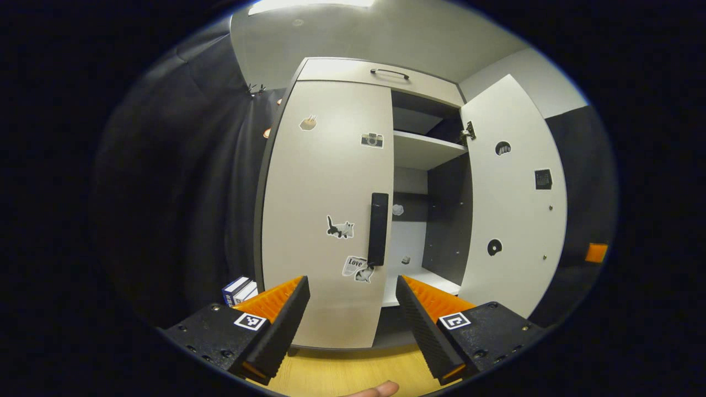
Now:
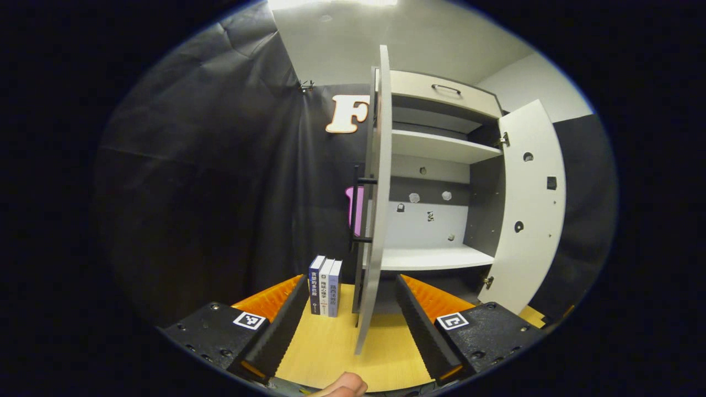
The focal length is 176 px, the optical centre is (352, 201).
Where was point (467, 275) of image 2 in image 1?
hidden
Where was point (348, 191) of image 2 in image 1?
hidden
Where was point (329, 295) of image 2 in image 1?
hidden
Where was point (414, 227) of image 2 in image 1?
hidden
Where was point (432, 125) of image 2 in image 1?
hidden
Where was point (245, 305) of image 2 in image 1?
on the gripper
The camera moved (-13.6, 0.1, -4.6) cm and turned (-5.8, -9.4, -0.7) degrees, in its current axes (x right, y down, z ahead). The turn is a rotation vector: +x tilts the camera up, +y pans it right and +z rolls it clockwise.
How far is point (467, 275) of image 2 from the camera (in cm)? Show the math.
Same point in image 1: hidden, so can't triangulate
Estimated depth ≈ 59.0 cm
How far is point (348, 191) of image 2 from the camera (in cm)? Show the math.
Same point in image 1: hidden, so can't triangulate
Estimated depth ≈ 86.6 cm
